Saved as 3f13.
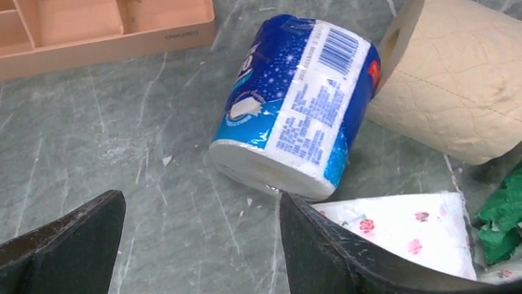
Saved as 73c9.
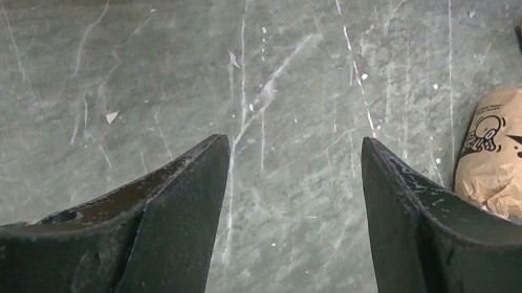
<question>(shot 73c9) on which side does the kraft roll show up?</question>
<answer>Right.</answer>
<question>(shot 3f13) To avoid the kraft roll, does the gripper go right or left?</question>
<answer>Left.</answer>
